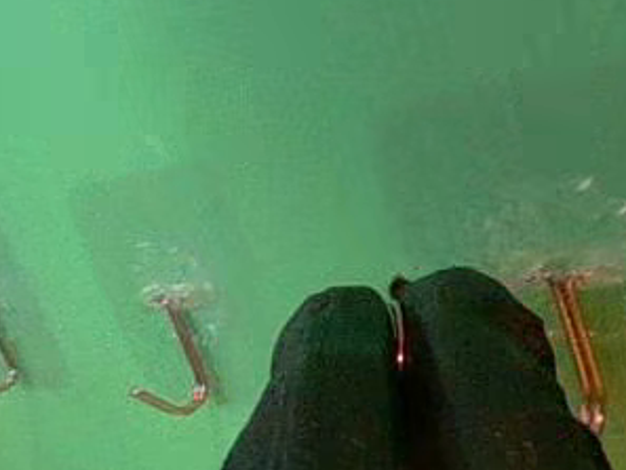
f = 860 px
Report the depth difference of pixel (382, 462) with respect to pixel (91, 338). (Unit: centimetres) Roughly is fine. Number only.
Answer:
-14
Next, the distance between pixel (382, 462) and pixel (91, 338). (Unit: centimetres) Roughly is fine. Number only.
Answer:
16
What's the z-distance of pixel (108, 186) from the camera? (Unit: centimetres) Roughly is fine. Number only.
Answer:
18
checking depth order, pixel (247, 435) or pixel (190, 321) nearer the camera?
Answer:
pixel (247, 435)
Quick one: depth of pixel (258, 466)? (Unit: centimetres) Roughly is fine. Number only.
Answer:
7
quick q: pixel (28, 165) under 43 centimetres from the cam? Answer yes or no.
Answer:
yes
